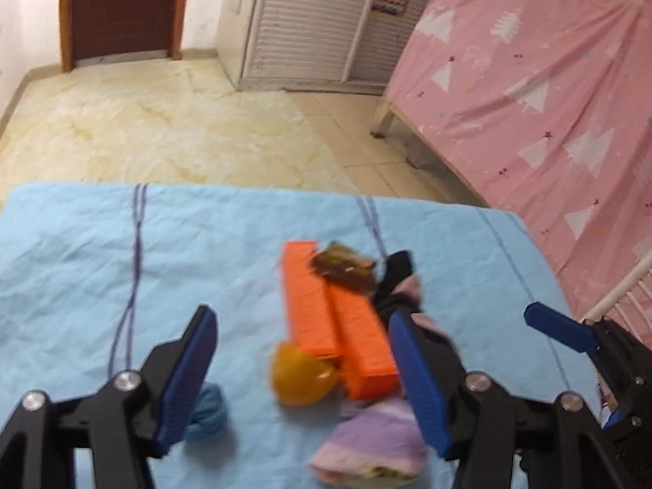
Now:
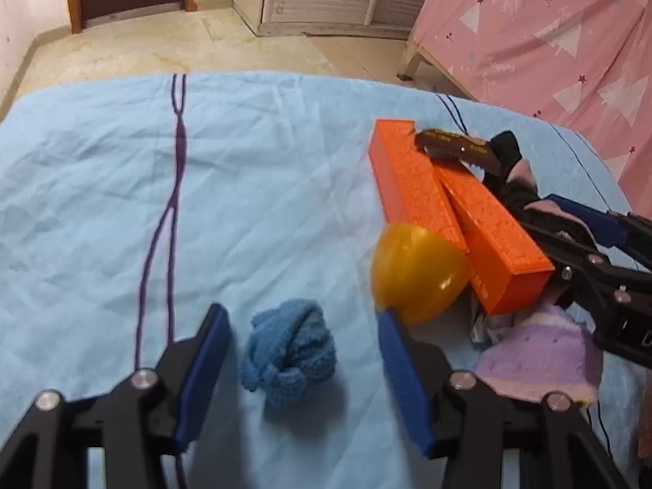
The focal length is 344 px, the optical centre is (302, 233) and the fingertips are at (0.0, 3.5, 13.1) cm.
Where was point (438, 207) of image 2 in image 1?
[322, 321]
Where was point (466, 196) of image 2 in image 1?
[349, 311]
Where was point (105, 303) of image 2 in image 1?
[86, 371]
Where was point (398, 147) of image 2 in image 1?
[297, 269]
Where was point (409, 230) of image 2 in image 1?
[289, 347]
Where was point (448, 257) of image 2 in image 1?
[321, 362]
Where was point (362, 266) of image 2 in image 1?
[259, 357]
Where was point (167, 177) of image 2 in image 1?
[128, 283]
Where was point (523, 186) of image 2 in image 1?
[406, 299]
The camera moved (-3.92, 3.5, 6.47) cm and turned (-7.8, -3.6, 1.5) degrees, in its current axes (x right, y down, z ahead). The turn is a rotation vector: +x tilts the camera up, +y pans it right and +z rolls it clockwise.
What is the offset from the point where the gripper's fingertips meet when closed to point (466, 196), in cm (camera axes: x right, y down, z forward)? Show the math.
In image 1: (349, 311)
Lens distortion: too large to triangulate
Estimated depth ≈ 14.2 cm
Right of the camera ≈ 7.4 cm
Down from the camera ≈ -1.7 cm
From the fingertips = (right, down, depth) - fingertips = (7.4, -1.7, 14.2) - (0.0, 3.5, 13.1) = (7.4, -5.2, 1.1) cm
Would the fingertips close on that exact spot? no
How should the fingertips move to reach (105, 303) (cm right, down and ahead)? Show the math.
In image 1: (86, 371)
Lens distortion: too large to triangulate
Estimated depth ≈ 11.9 cm
Right of the camera ≈ -7.9 cm
Down from the camera ≈ 2.8 cm
From the fingertips = (right, down, depth) - fingertips = (-7.9, 2.8, 11.9) - (0.0, 3.5, 13.1) = (-7.9, -0.7, -1.2) cm
Would the fingertips close on that exact spot? no
